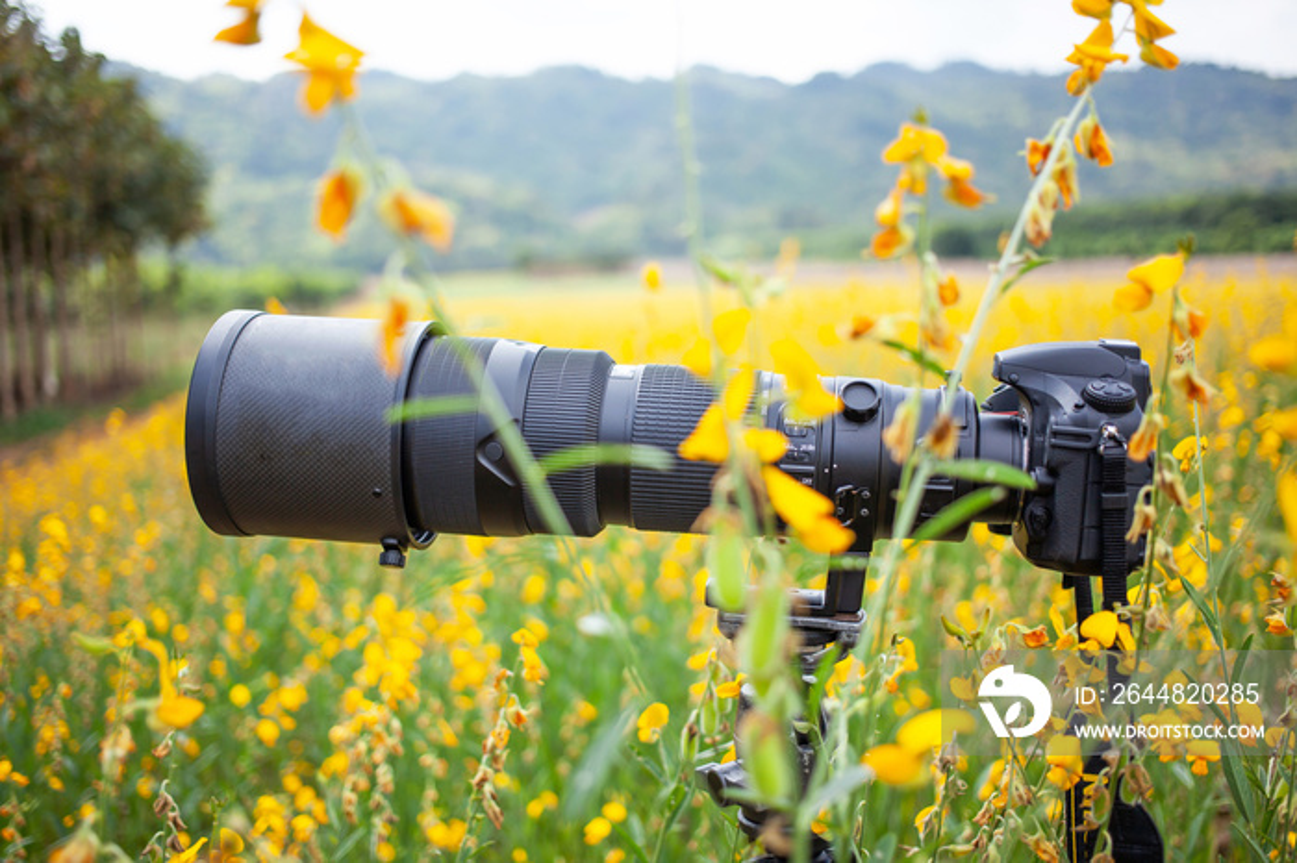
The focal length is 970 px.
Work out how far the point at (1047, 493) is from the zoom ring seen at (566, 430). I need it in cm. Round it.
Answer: About 26cm
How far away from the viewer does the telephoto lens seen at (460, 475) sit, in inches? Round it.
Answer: About 22in
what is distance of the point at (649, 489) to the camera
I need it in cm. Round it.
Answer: About 55cm
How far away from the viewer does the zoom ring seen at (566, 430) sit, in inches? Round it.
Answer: About 22in
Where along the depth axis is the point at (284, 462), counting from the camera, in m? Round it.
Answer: About 0.54m
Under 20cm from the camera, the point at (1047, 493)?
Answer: Nope
